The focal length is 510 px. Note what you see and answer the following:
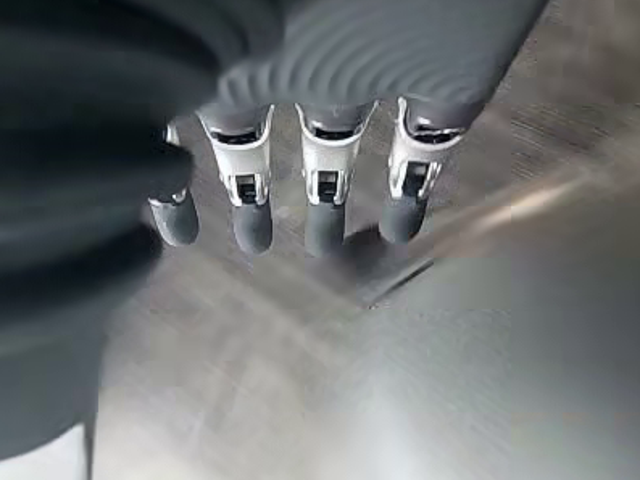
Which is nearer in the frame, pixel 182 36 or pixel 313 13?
pixel 182 36

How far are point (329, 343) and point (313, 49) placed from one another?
2.310ft

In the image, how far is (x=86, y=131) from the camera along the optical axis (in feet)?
0.164

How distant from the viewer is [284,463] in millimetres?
884

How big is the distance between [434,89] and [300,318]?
2.253ft

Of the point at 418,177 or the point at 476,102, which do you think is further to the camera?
the point at 418,177

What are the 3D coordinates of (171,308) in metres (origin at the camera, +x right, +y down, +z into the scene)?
(-0.281, 0.129, 0.933)

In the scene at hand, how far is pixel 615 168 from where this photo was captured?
549mm

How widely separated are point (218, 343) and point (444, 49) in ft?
2.782

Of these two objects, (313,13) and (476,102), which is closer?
(313,13)

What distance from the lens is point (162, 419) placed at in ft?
3.412

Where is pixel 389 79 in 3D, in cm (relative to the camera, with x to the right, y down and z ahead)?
(1.4, -3.2, 11.0)

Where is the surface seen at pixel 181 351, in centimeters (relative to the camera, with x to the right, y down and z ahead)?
(-27.1, 21.8, 95.3)

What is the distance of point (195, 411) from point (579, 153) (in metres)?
0.789

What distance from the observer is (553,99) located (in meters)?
0.558

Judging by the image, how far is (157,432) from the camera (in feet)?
3.483

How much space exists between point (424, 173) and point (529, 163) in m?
0.449

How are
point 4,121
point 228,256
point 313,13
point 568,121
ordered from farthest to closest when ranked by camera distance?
1. point 228,256
2. point 568,121
3. point 313,13
4. point 4,121

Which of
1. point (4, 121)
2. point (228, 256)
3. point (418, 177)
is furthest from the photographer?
point (228, 256)

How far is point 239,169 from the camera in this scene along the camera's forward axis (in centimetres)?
16.9

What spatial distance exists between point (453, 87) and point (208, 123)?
0.057 m

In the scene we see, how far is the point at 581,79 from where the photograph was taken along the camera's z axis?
0.543 metres

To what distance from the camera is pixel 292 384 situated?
82.8 centimetres
